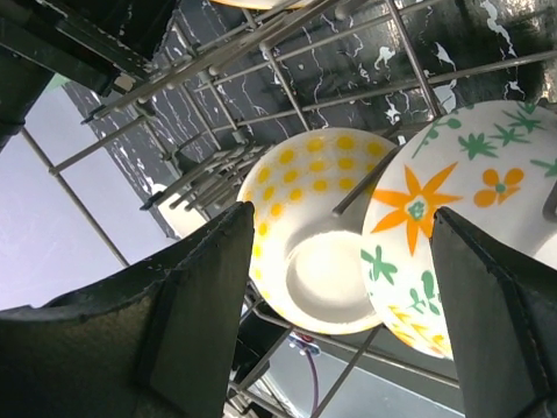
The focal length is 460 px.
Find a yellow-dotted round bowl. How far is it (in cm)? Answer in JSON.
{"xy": [318, 255], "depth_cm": 21.4}
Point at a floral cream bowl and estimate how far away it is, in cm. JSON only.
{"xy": [479, 162], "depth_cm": 16.3}
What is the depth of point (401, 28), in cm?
23.4
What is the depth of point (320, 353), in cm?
70.0
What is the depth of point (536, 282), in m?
0.082
